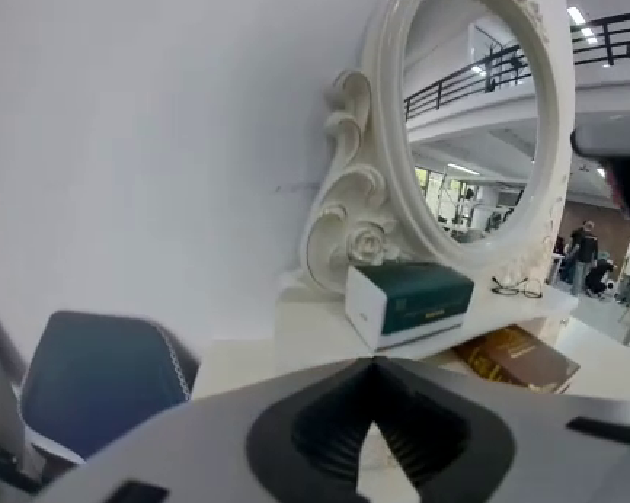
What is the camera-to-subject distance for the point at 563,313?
11.96 inches

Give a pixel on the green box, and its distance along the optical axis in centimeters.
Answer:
(408, 297), 21.5 centimeters

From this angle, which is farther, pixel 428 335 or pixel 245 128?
pixel 245 128

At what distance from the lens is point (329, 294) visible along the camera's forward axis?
336 mm

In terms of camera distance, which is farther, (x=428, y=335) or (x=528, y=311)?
(x=528, y=311)

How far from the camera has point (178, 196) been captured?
30.3cm

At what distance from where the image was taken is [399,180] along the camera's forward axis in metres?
0.288

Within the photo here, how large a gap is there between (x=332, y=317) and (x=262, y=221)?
0.174m

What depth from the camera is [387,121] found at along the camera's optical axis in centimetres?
26.0

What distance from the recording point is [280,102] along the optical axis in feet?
0.915

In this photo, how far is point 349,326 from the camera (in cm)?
28.0

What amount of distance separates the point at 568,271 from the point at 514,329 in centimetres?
578.4

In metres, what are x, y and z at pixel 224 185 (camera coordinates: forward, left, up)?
(0.308, 0.130, 0.093)

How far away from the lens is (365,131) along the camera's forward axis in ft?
0.885

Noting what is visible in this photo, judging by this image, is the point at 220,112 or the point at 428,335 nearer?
the point at 428,335

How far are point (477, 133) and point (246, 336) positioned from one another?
4277 mm

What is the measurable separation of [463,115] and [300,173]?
3.970m

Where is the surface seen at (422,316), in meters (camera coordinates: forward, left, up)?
(0.229, -0.123, -0.078)
